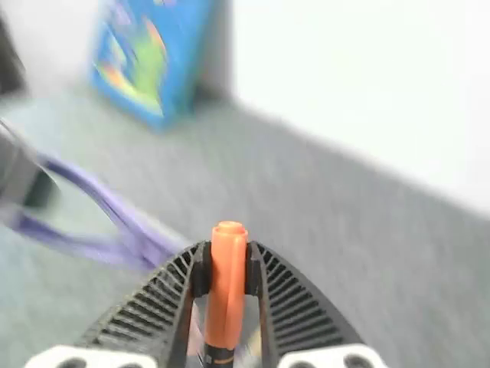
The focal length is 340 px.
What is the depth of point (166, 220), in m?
0.42
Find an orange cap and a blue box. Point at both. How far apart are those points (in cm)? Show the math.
Orange cap: at (227, 276), depth ~ 12.4 cm
Blue box: at (145, 61), depth ~ 55.0 cm
Offset across the image ~ 27.8 cm
Depth offset = 55.0 - 12.4 = 42.6 cm
Total distance = sqrt(offset across the image**2 + depth offset**2) = sqrt(27.8**2 + 42.6**2) = 50.9 cm
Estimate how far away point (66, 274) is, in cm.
36.4
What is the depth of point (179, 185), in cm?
46.7
